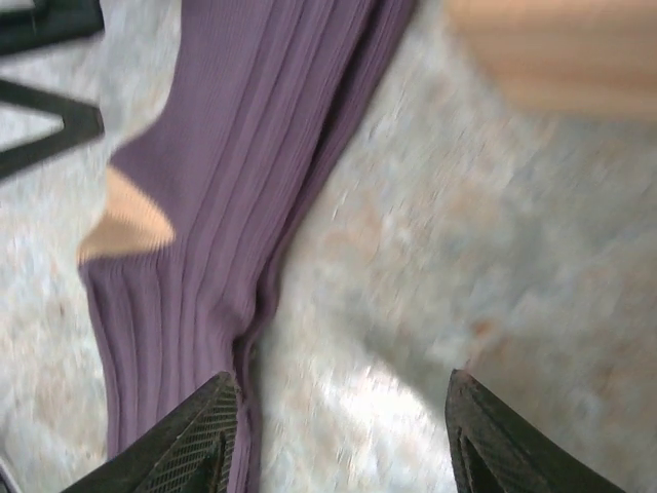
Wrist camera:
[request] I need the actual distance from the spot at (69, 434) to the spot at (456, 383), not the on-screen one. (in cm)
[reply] About 24.2 cm
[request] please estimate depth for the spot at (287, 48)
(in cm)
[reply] About 11.5 cm
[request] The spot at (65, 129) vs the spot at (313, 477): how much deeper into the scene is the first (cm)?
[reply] About 4.5 cm
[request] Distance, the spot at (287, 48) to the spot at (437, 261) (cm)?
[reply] About 7.4 cm
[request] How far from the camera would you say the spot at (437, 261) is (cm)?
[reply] About 10.4 cm
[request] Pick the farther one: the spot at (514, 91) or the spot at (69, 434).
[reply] The spot at (69, 434)
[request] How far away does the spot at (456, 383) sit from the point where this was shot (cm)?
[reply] About 8.8 cm
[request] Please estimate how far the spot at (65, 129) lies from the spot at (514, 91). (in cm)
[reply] About 17.8 cm
